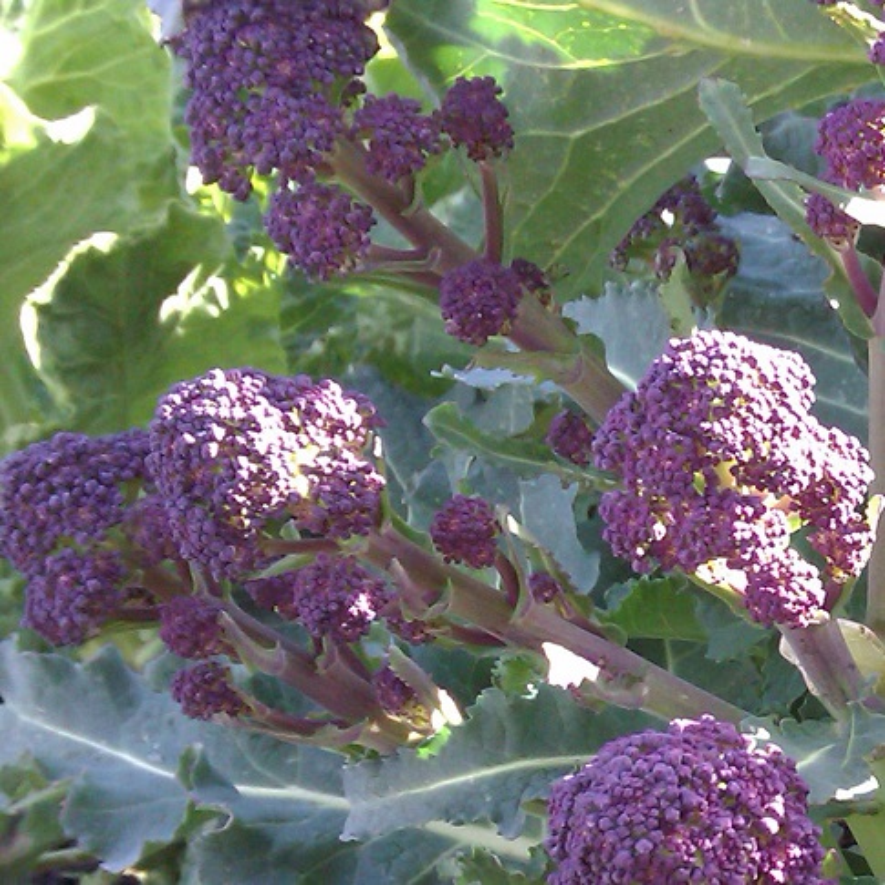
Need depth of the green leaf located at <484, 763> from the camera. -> 46 centimeters
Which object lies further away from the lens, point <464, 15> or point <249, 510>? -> Point <464, 15>
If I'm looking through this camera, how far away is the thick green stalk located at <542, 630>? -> 46 centimeters
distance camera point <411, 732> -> 48 centimeters
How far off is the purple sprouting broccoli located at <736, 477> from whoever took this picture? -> 41 centimeters
